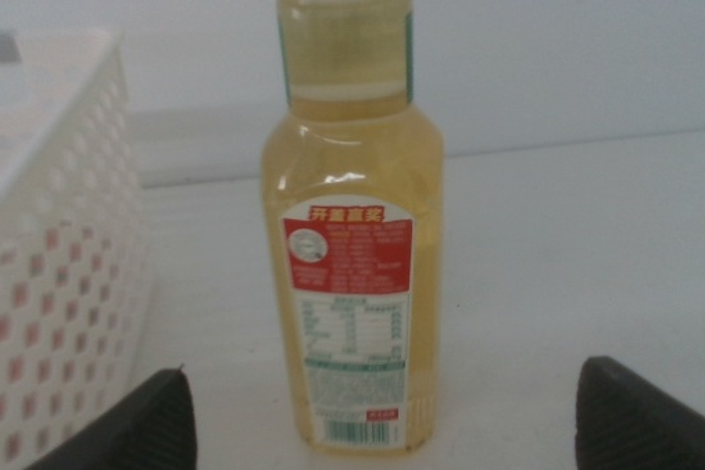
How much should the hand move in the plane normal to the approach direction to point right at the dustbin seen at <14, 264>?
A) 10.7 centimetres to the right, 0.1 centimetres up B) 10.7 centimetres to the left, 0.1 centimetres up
B
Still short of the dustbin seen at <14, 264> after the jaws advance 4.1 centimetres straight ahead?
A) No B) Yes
B
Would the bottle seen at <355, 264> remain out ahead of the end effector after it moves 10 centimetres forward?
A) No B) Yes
A
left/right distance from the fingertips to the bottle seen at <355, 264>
0.6 centimetres to the left
